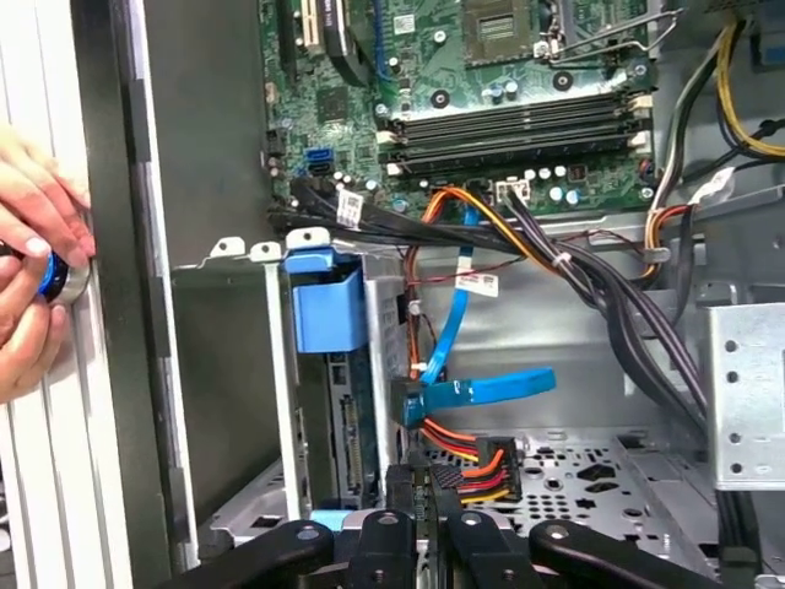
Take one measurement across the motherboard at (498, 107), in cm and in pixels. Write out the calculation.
True size ≈ 24.0 cm
Edges: (268, 107), (650, 107)
Size in the image = 650 - 268 = 382 px
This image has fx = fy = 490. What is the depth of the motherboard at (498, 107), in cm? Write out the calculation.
Distance from the camera = focal length · true size / size in the image = 490 · 24.0 / 382 = 30.8 cm
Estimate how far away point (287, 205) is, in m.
0.335
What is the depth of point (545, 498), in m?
0.249
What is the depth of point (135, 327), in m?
0.186
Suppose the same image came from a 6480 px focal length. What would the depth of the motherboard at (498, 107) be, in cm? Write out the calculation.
Distance from the camera = focal length · true size / size in the image = 6480 · 24.0 / 382 = 407.1 cm
